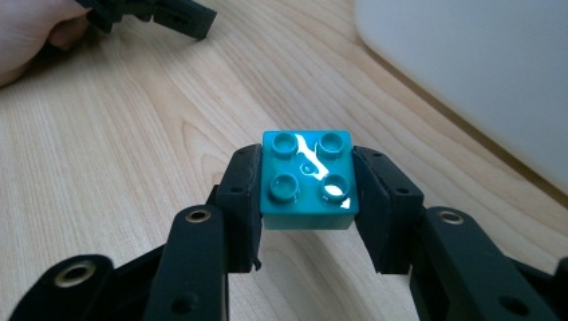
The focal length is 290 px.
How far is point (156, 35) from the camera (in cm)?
23.7
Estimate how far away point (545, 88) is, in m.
0.107
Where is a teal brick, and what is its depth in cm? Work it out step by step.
Pixel: (307, 179)
Edges: (309, 131), (309, 229)
Span in the image = 229 − 131 = 98 px
Physical span ≈ 3.6 cm
Depth = focal length × physical span / span in the image = 290 × 3.6 / 98 = 10.7 cm
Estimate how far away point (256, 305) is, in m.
0.124
